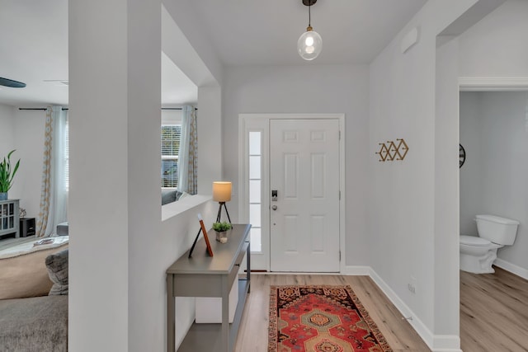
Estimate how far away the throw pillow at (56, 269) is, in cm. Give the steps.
Edge pixels: (57, 252), (56, 295)
Actual size ≈ 23.3 cm
Size in the image = √((57 − 56)² + (295 − 252)²) = 43 px
Focal length ≈ 270 px
Distance = focal length × actual size / size in the image = 270 × 23.3 / 43 = 146.3 cm
